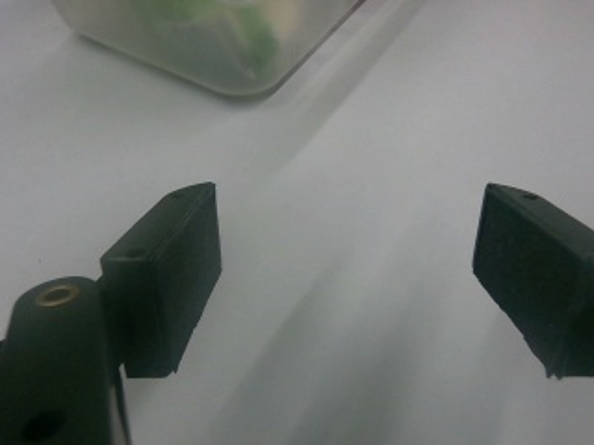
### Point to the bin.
<210, 45>

